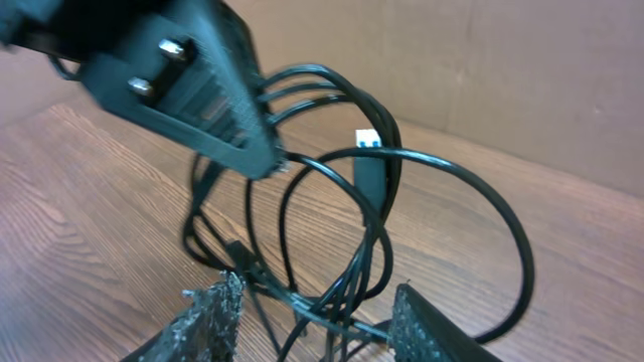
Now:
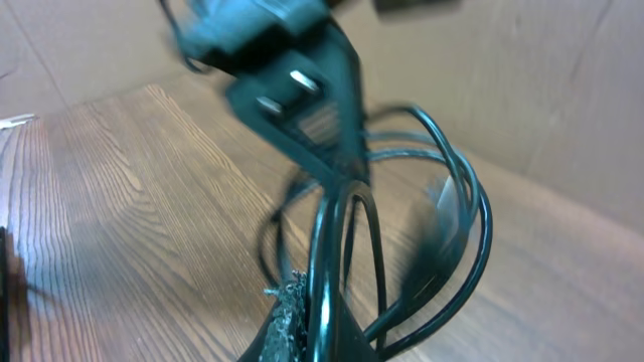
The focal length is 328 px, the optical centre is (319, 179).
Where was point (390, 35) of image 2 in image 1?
[300, 16]
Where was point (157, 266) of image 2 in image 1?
[97, 299]
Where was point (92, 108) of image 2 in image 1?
out of view
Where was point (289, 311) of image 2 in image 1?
on the gripper
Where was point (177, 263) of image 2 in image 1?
[119, 290]
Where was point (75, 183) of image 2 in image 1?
out of view
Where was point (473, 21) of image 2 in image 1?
out of view
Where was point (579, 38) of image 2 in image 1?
out of view
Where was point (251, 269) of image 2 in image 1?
[198, 278]
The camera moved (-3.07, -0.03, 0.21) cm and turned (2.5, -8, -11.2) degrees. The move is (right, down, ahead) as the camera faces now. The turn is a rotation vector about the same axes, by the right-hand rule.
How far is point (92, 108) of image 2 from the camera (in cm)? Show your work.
In image 1: out of view, so can't triangulate
Depth by eye: about 83.6 cm
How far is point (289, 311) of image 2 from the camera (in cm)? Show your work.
In image 1: it moves with the camera, so can't triangulate
Depth by eye: about 7.2 cm
